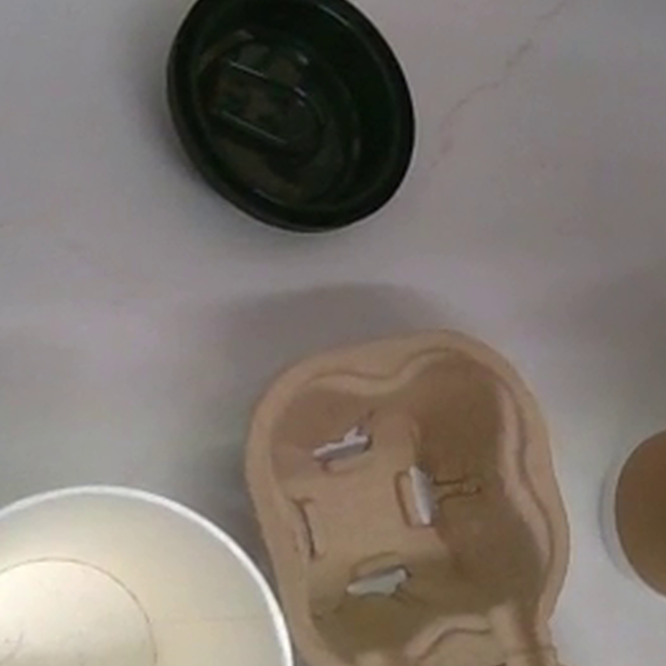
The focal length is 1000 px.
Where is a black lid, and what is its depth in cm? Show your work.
Position in the image: (289, 97)
Opposite edges: (193, 6), (387, 199)
Size in the image = sqrt((387 - 193)^2 + (199 - 6)^2) = 274 px
Real size: about 8.8 cm
Depth = focal length * real size / size in the image = 1000 * 8.8 / 274 = 32.1 cm
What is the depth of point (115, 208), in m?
0.325
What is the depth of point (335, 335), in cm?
34.9
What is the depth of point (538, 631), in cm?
31.3
